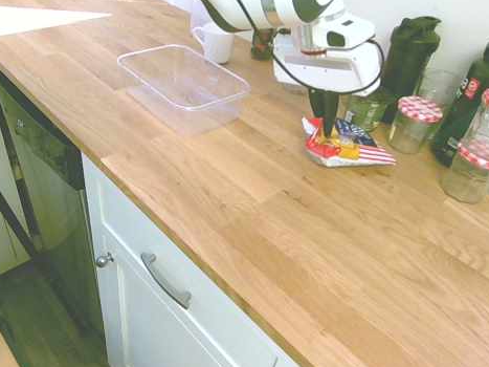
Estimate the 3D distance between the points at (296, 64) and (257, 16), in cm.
17.0
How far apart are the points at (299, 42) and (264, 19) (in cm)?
10.5
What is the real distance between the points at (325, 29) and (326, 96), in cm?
12.7
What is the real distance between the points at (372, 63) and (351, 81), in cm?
4.1
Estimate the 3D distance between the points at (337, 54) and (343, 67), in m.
0.029
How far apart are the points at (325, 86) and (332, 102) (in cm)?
3.1
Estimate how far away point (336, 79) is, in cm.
66.0
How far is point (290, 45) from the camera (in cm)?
70.6
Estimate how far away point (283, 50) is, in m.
0.724
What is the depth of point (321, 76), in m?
0.681
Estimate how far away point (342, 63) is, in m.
0.640
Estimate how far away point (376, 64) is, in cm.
62.0
